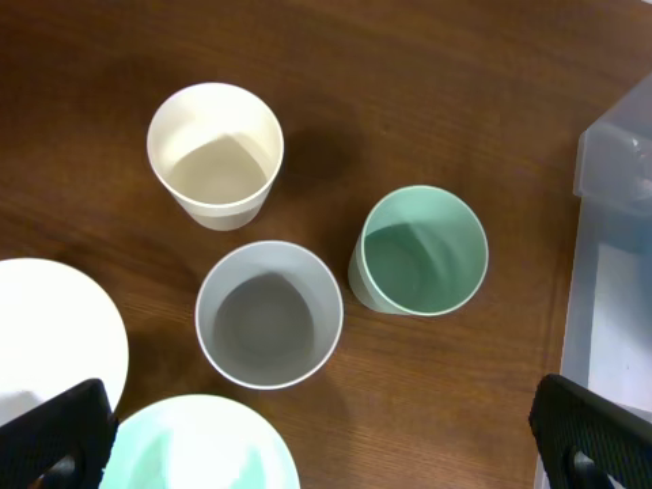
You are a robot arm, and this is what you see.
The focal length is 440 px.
Under 20 inches from my fingertips to the green cup @ <421, 253>? Answer: yes
